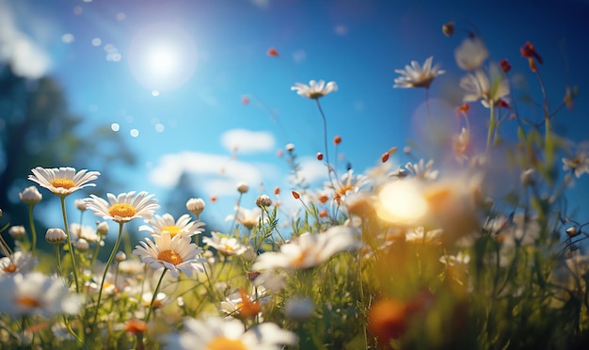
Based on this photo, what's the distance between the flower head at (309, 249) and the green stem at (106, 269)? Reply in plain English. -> Going straight from the flower head at (309, 249) to the green stem at (106, 269) covers 11.1 centimetres.
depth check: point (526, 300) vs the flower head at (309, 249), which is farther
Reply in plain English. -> Ranking point (526, 300) and the flower head at (309, 249) by depth, the farther comes out as point (526, 300).
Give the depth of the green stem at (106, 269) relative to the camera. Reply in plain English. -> Relative to the camera, the green stem at (106, 269) sits at a depth of 29.7 centimetres.
